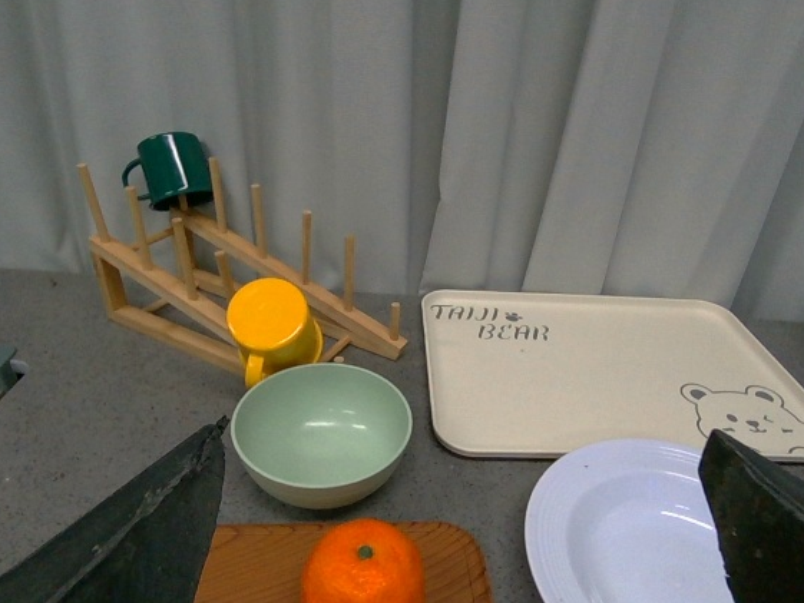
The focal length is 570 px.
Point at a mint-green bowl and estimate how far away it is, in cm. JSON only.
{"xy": [321, 433], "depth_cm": 48.9}
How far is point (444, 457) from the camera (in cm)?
49.4
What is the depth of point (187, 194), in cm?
64.4
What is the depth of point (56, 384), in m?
0.546
